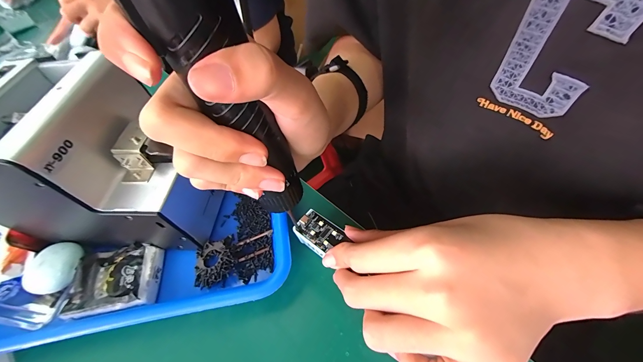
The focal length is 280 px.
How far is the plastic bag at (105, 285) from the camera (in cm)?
25.6
